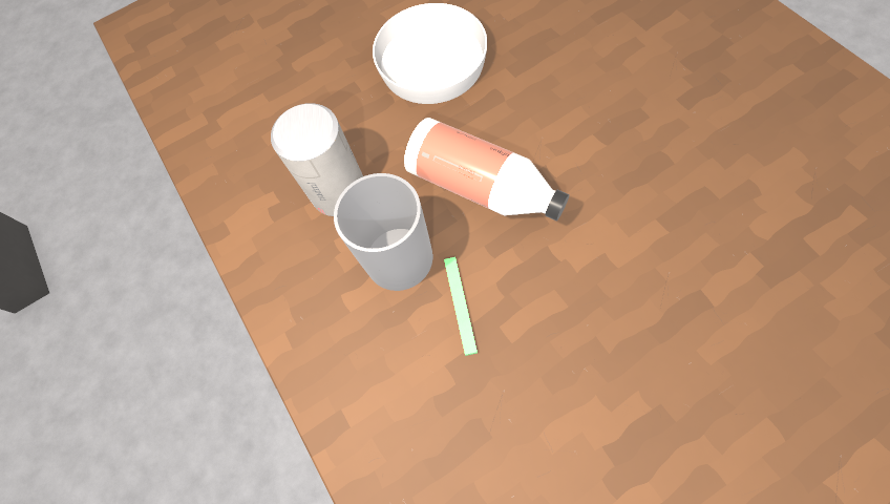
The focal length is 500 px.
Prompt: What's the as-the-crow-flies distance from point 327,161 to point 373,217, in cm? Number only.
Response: 8

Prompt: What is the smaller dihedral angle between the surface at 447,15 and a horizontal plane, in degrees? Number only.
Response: 80

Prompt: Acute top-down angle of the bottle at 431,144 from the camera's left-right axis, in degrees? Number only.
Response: 30

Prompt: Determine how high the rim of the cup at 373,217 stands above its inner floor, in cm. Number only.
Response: 11

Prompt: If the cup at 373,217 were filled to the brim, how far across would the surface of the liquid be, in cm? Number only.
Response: 7

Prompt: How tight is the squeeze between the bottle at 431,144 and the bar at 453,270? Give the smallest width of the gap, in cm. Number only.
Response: 6

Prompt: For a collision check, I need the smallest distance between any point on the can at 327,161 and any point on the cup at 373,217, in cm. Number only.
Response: 4

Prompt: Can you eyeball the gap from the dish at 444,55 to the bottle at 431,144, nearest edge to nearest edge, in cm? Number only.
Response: 5

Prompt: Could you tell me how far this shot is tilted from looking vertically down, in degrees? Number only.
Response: 23

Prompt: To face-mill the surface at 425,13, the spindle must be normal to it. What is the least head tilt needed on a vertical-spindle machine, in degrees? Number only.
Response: 81

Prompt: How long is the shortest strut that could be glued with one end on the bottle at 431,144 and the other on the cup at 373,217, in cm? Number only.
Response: 5

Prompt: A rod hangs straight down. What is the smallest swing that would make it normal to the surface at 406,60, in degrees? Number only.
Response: 0

